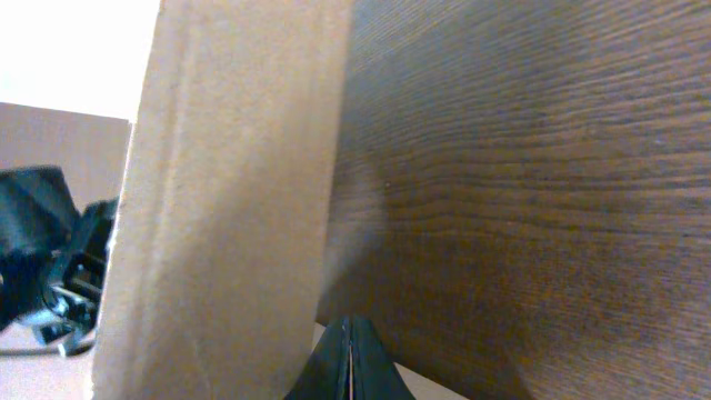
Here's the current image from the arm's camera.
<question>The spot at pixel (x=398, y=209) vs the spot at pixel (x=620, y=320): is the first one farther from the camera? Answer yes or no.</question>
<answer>yes</answer>
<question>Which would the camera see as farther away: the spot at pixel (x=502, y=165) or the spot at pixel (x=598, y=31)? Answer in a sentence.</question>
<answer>It's the spot at pixel (x=502, y=165).</answer>
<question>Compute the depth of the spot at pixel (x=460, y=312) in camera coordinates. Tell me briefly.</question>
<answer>6.7 inches from the camera.</answer>
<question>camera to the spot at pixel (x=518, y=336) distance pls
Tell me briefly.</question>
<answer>Depth: 5.7 inches.</answer>
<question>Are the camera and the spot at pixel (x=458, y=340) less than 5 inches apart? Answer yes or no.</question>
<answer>no</answer>
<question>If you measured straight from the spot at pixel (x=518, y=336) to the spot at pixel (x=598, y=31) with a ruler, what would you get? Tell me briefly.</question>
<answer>Approximately 4.6 inches.</answer>
